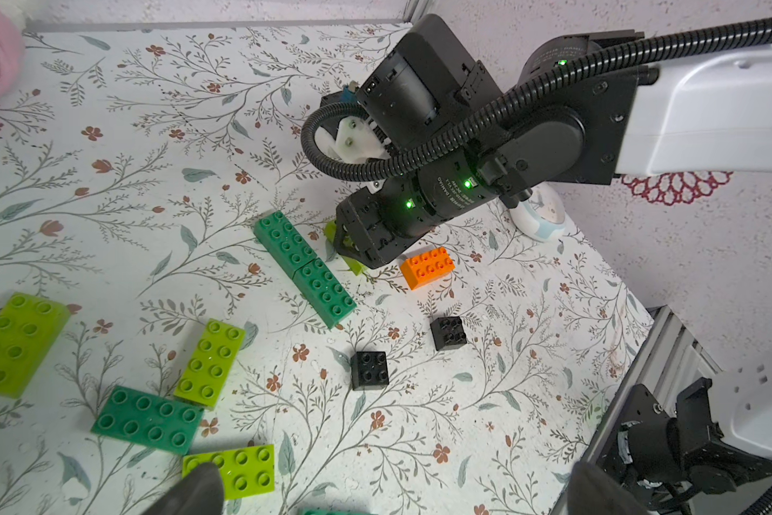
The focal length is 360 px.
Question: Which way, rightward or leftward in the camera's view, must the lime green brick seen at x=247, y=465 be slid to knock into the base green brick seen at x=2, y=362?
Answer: Leftward.

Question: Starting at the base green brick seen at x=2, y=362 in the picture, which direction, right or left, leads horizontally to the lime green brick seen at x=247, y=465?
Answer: Right.

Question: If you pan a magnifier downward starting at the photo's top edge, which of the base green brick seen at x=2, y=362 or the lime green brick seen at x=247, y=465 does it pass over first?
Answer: The base green brick.

